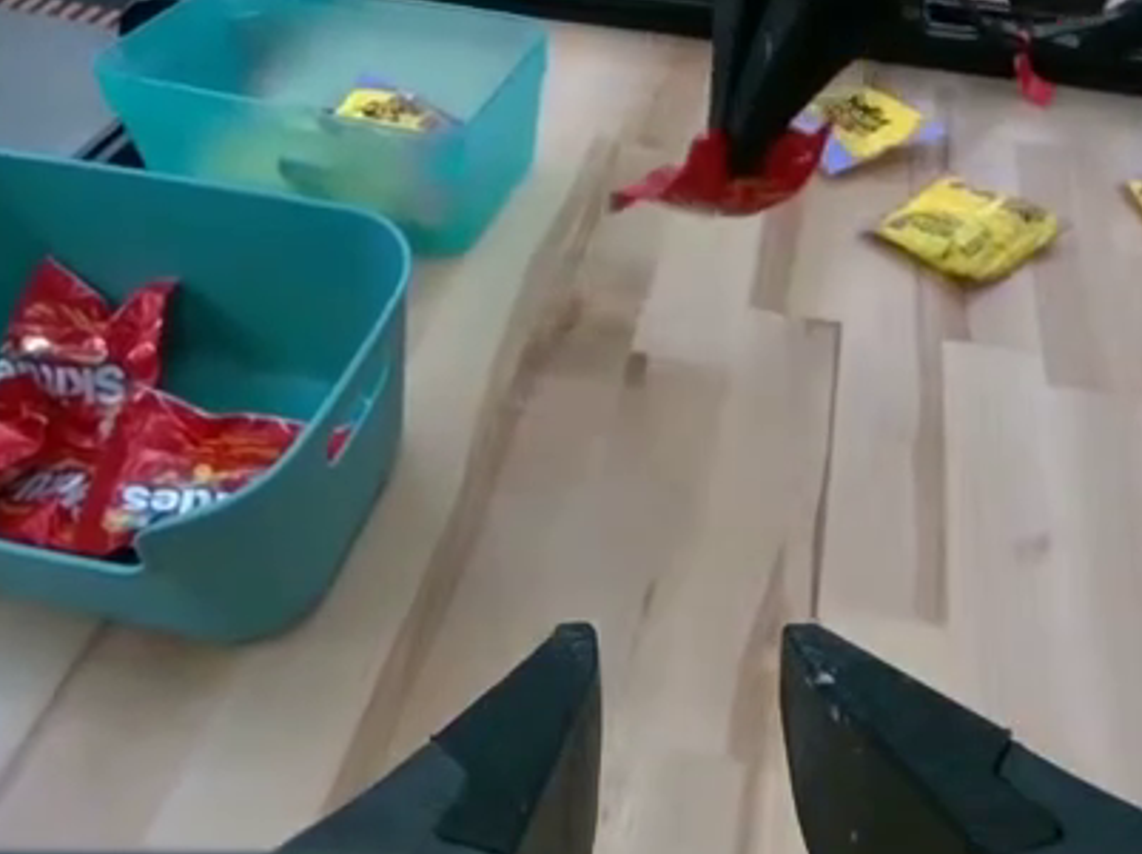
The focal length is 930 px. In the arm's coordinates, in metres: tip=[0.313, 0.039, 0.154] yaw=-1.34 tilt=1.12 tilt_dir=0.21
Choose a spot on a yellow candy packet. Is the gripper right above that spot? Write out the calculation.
Yellow candy packet: at (972, 232)
Spot straight below the gripper: below the image
Error right in the image ~ 0.169 m
Error up in the image ~ 0.336 m
Image right, in the arm's axes = (cos(yaw), sin(yaw)) = (cos(-1.34), sin(-1.34)) = (0.229, -0.973)
Image up, in the arm's axes = (-sin(yaw), cos(yaw)) = (0.973, 0.229)
Move = error right * image right + error up * image up = 0.169 * (0.229, -0.973) + 0.336 * (0.973, 0.229) = (0.366, -0.087) m
New position = tip + move = (0.313, 0.039) + (0.366, -0.087) = (0.679, -0.048) m
Length of the move = sqrt(0.366**2 + (-0.087)**2) = 0.376 m
Lined up (within 0.02 m)? 0.376 >= 0.02, so no
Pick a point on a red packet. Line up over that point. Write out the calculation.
Red packet: at (693, 183)
Spot straight below the gripper: below the image
Error right in the image ~ 0.021 m
Error up in the image ~ 0.232 m
Image right, in the arm's axes = (cos(yaw), sin(yaw)) = (cos(-1.34), sin(-1.34)) = (0.229, -0.973)
Image up, in the arm's axes = (-sin(yaw), cos(yaw)) = (0.973, 0.229)
Move = error right * image right + error up * image up = 0.021 * (0.229, -0.973) + 0.232 * (0.973, 0.229) = (0.231, 0.033) m
New position = tip + move = (0.313, 0.039) + (0.231, 0.033) = (0.544, 0.072) m
Length of the move = sqrt(0.231**2 + 0.033**2) = 0.233 m
Already lined up (within 0.02 m)? 0.233 >= 0.02, so no
